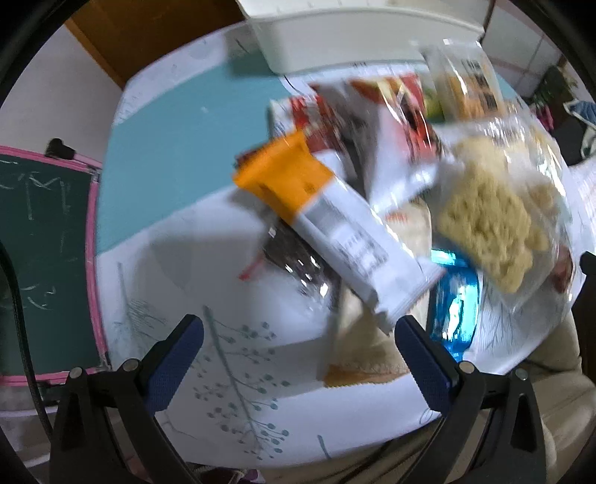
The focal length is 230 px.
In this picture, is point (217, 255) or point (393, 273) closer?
point (393, 273)

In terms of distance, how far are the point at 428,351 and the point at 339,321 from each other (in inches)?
2.64

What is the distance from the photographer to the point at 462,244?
122 mm

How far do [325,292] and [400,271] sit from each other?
0.178 feet

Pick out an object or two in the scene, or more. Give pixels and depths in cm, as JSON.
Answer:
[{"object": "orange-and-white packet", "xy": [320, 220], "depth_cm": 12.2}]

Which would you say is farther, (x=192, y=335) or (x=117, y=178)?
(x=117, y=178)

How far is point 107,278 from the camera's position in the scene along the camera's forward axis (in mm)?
179

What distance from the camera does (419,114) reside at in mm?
110

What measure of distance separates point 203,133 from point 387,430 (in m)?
0.311

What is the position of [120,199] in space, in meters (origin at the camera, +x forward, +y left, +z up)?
(0.198, 0.199, 0.060)

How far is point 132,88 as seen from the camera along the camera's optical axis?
0.273 meters

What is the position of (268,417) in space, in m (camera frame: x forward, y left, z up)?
(0.135, 0.020, -0.121)

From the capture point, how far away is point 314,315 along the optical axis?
5.82 inches

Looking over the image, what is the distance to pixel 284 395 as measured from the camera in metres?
0.138

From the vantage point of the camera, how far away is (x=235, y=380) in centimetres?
14.4

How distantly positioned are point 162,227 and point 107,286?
9.7 centimetres

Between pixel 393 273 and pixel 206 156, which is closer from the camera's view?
pixel 393 273

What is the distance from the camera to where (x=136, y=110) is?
0.241 metres
